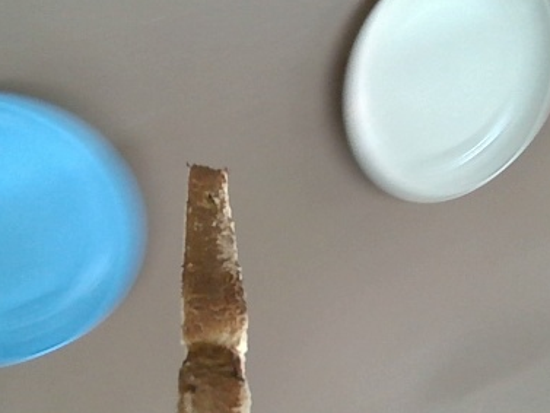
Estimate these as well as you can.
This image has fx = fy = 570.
What's the depth of the beige plate near [455, 67] in this frame? In millimetres, please.
About 463 millimeters from the camera.
Depth estimate for the slice near [213, 315], please. In millimetres, please.
Looks like 147 millimeters.
Is point [148, 177] more distant from the camera than 300 millimeters?
Yes
